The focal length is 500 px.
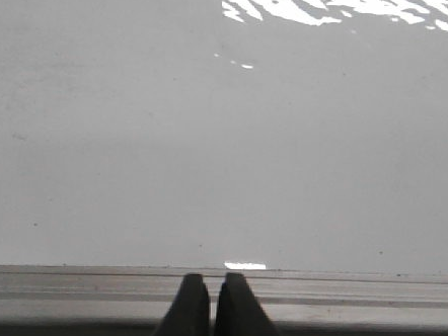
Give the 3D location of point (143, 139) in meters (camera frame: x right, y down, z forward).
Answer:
(-0.029, -0.010, 0.177)

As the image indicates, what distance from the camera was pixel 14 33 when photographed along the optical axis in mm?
179

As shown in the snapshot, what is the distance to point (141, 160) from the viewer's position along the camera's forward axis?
17.6 cm

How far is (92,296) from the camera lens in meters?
0.166

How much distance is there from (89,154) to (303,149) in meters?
0.076

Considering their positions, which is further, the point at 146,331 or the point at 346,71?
the point at 346,71

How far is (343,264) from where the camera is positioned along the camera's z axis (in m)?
0.174

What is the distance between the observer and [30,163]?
0.174 m

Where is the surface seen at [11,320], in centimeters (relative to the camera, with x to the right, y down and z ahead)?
(-6.7, 4.8, 15.8)

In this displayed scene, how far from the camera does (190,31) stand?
0.185 m

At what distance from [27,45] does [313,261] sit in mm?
127

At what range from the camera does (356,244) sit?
0.175m

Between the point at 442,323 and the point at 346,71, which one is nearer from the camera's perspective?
the point at 442,323

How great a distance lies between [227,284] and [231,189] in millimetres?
73

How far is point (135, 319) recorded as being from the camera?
0.543ft

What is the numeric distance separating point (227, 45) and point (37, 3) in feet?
0.230
